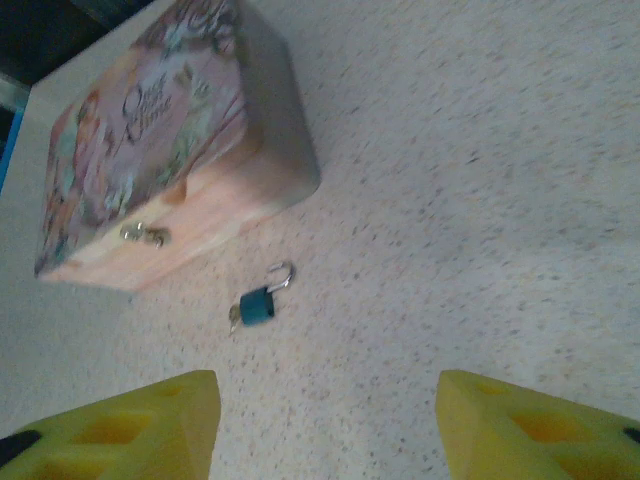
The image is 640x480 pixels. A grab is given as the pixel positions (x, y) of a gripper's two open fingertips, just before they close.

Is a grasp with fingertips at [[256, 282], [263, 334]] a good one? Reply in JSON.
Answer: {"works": true}

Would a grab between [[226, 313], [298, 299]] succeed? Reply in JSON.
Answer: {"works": true}

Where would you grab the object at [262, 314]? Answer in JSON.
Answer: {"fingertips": [[237, 315], [284, 299]]}

